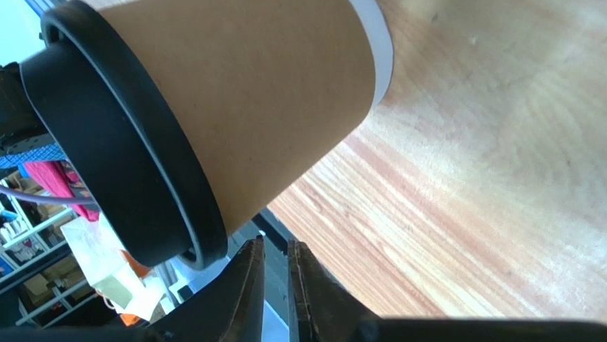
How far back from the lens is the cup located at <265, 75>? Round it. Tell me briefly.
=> 12 cm or so.
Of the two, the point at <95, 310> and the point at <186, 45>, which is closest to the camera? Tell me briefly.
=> Closer: the point at <186, 45>
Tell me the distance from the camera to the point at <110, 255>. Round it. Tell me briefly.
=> 115 cm.
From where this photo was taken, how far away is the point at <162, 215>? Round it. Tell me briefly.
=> About 11 cm from the camera.
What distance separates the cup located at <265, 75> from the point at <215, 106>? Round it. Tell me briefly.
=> I get 2 cm.
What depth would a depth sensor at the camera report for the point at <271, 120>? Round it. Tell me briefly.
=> Looks like 12 cm.
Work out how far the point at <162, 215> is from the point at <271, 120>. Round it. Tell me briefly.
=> That's roughly 4 cm.
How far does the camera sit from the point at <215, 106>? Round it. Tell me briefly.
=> Its depth is about 11 cm.
